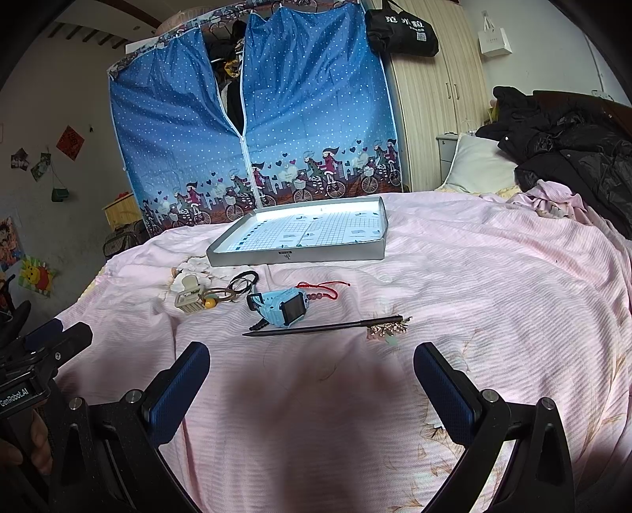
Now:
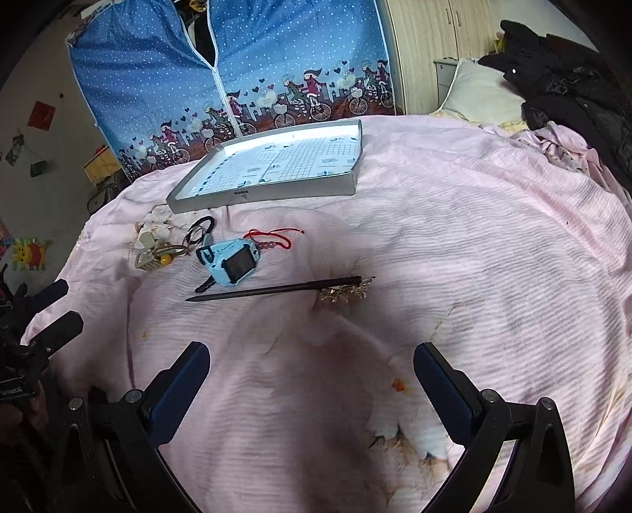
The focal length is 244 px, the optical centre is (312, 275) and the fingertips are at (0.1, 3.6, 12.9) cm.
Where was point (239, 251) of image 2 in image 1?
[295, 297]
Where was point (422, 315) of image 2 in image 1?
[452, 340]
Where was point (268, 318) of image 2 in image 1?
[327, 349]
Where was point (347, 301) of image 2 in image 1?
[392, 334]
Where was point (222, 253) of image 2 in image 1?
[280, 298]
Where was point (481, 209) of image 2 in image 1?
[486, 262]
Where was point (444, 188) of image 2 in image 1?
[456, 250]
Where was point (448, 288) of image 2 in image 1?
[468, 320]
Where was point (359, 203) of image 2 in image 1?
[389, 265]
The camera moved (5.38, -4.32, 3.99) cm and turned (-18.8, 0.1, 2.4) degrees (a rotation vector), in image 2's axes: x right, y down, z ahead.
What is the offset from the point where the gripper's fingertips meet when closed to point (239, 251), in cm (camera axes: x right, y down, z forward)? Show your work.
Same point in image 1: (295, 297)
Lens distortion: small
Without the rotation = (295, 297) rotated by (18.8, -0.1, -2.4) degrees = (293, 217)
Disparity in x = 293 − 239 = 54 px
Pixels from centre = 293 − 312 = -19 px
Depth = (focal length × move right − pixels from centre × move ahead) / disparity = (244 × 5.38 − (-19) × 3.99) / 54 = (1312.72 − (-75.81)) / 54 = 1388.53 / 54 = 25.7 cm
Right of the camera ≈ -7.9 cm
Down from the camera ≈ -2.5 cm
From the fingertips = (right, down, depth) − fingertips = (-7.9, -2.5, 25.7) − (0.1, 3.6, 12.9) = (-8.0, -6.1, 12.8) cm
Would closing now pinch that exact spot? no
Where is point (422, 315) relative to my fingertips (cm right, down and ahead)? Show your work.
Same point in image 1: (452, 340)
Lens distortion: too large to triangulate
Depth ≈ 17.5 cm
Right of the camera ≈ 8.7 cm
Down from the camera ≈ 3.2 cm
From the fingertips = (right, down, depth) − fingertips = (8.7, 3.2, 17.5) − (0.1, 3.6, 12.9) = (8.6, -0.4, 4.6) cm
Would closing now pinch that exact spot? no
